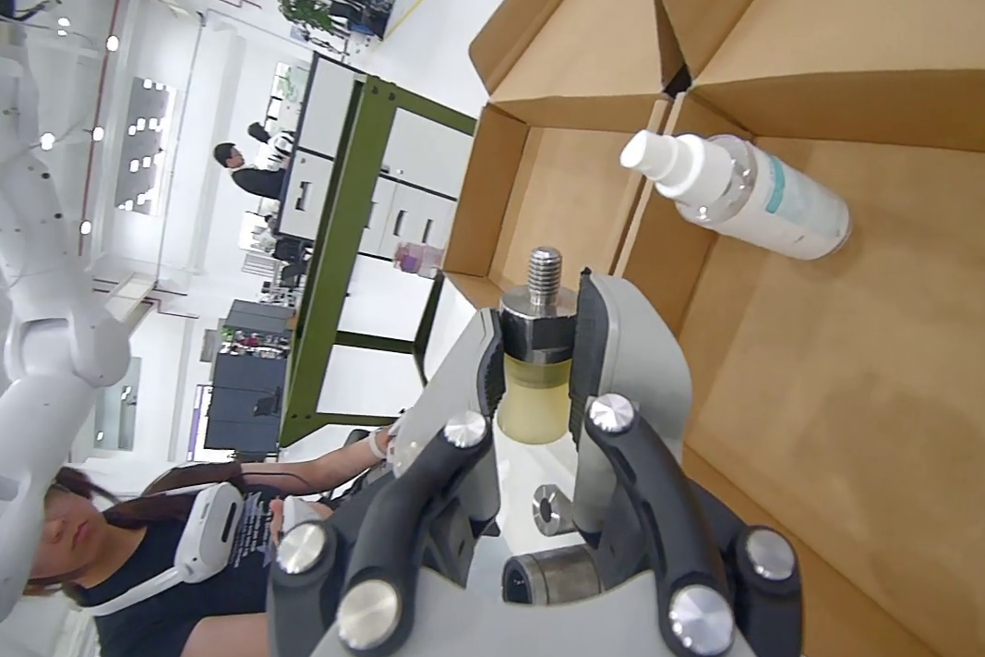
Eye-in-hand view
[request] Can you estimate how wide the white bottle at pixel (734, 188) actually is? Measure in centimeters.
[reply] 3.8
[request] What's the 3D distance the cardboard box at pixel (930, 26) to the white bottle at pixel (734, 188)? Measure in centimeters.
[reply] 9.4
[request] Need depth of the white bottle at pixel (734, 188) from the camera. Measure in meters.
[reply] 0.178
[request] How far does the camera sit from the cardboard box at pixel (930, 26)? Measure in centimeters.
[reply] 15.3
